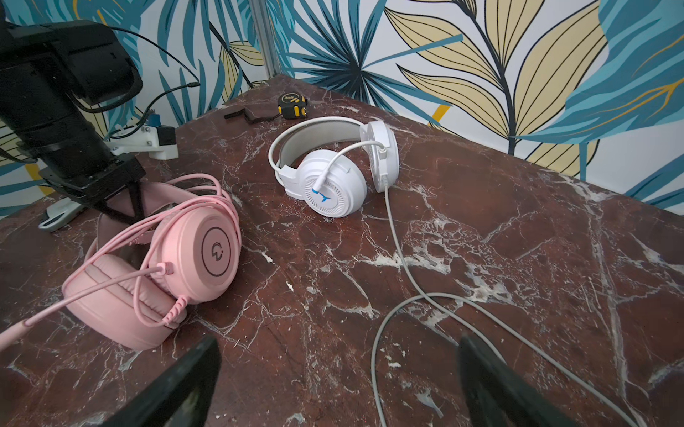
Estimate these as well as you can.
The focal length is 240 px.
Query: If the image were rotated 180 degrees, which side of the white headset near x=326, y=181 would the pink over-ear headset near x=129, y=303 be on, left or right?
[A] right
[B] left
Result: A
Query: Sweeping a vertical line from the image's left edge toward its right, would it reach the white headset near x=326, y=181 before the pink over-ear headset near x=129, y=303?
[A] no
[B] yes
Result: A
